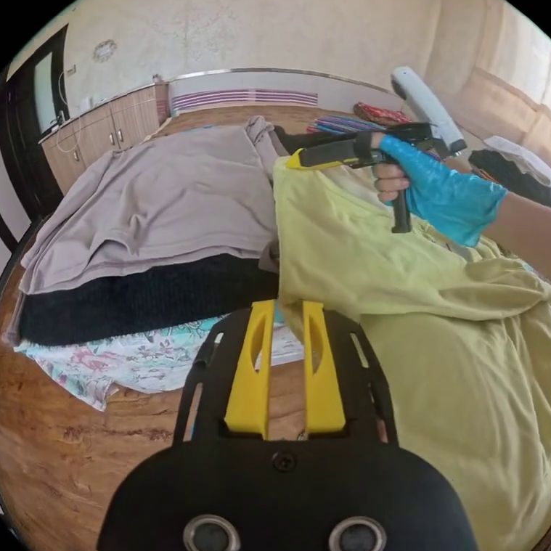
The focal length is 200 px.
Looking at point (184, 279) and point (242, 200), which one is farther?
point (242, 200)

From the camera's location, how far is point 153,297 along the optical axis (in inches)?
9.57

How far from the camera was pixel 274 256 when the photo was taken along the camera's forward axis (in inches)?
9.93

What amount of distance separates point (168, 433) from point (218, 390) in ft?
2.798

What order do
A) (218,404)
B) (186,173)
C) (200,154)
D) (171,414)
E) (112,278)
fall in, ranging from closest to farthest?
1. (218,404)
2. (112,278)
3. (186,173)
4. (200,154)
5. (171,414)

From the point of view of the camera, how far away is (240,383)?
6.9cm

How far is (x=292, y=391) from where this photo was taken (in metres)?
0.708

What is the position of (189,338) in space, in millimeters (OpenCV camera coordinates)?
(-127, 89, 276)

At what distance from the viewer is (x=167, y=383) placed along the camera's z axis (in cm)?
42.2

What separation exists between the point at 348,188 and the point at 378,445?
39.6 cm

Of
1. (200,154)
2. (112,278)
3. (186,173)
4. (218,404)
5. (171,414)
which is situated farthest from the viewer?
(171,414)

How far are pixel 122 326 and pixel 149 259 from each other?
0.099 meters

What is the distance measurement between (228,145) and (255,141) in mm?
69

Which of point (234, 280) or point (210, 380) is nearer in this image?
point (210, 380)

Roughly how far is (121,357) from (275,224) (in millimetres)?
333

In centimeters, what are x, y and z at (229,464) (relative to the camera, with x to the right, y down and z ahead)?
(-1.4, 5.0, 4.0)

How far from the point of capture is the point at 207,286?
251 millimetres

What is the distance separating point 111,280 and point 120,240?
61 millimetres

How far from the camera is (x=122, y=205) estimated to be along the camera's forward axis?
272 millimetres

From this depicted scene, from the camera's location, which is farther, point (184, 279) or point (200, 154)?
point (200, 154)

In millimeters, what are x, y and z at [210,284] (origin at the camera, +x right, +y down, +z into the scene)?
(-81, 11, 251)

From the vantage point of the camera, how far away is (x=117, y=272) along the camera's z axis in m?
0.237

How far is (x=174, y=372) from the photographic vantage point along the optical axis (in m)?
0.376
